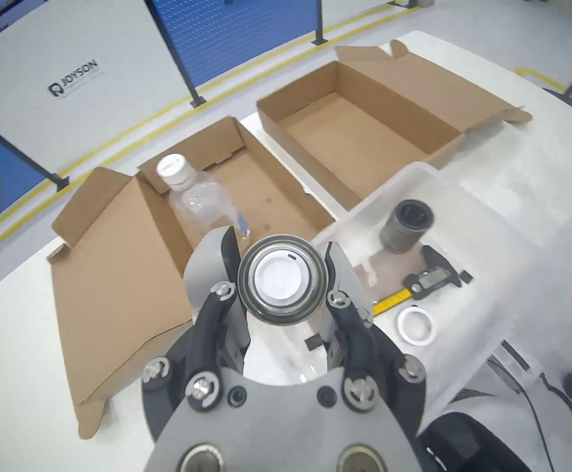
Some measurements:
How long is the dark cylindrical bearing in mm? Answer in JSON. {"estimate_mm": 86}
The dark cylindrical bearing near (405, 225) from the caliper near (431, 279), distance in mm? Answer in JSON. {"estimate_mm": 89}
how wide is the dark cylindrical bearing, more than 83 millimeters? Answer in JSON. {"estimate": false}
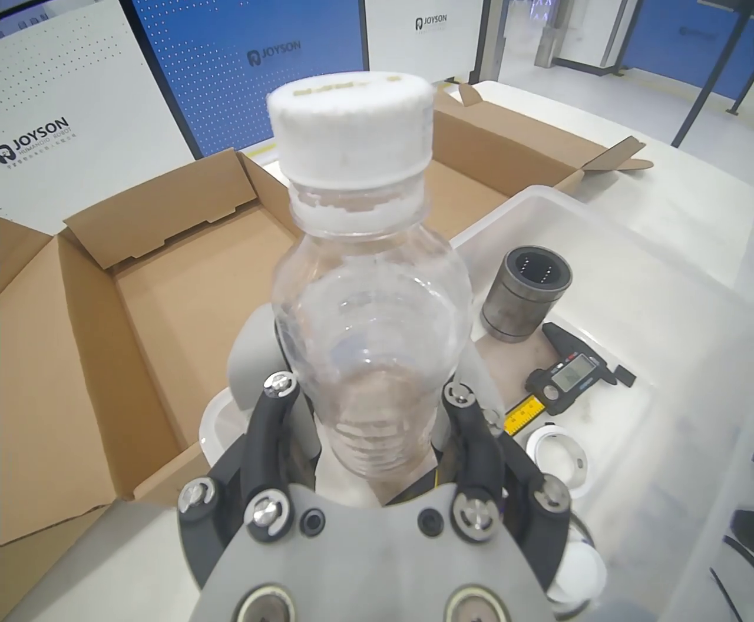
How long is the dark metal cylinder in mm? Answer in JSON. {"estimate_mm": 85}
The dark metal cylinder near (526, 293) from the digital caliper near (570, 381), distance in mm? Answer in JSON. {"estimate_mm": 81}
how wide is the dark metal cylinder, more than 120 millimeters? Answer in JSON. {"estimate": false}
